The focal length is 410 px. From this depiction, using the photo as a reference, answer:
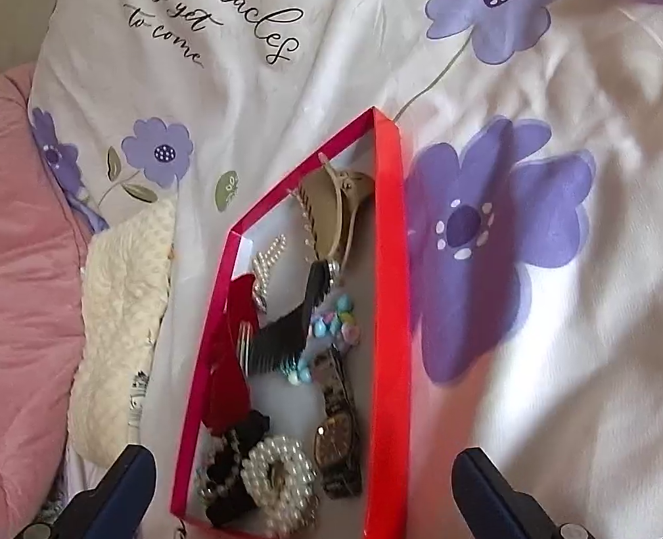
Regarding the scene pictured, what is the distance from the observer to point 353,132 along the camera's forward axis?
1.015 ft

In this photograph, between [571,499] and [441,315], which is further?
[441,315]

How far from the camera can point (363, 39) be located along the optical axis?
1.162ft

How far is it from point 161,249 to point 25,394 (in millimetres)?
340

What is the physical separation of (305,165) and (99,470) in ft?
2.05

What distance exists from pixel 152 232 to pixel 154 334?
177 mm

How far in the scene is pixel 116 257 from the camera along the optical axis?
65.1 cm

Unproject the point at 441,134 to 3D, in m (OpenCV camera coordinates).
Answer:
(0.076, -0.095, 0.263)

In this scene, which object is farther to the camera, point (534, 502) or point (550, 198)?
point (550, 198)

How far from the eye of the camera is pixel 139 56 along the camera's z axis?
476 mm

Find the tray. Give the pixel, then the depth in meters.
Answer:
(389,347), 0.184 meters

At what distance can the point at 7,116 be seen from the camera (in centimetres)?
59.0

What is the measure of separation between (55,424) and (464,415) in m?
0.67

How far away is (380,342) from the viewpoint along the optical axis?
18.0cm

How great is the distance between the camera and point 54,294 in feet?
2.06

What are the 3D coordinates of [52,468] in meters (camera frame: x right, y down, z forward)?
(-0.478, 0.322, 0.509)

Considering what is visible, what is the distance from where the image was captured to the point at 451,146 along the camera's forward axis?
247mm

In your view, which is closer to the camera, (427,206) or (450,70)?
(427,206)
